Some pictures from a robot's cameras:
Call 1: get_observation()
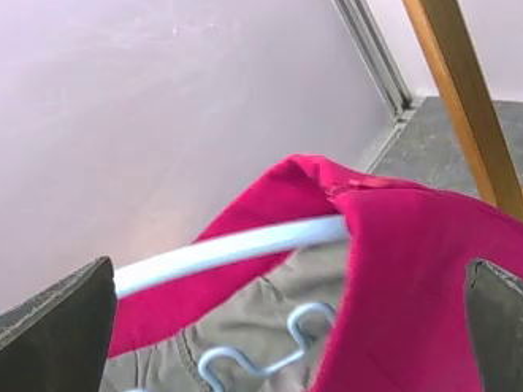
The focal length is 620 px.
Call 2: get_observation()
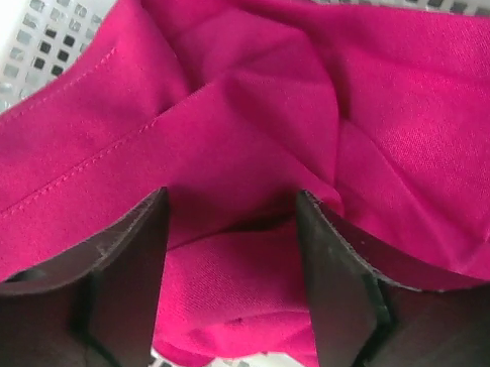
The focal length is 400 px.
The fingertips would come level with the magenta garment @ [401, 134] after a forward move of 2.8 cm.
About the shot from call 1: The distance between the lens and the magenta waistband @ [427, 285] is 24.1 cm.
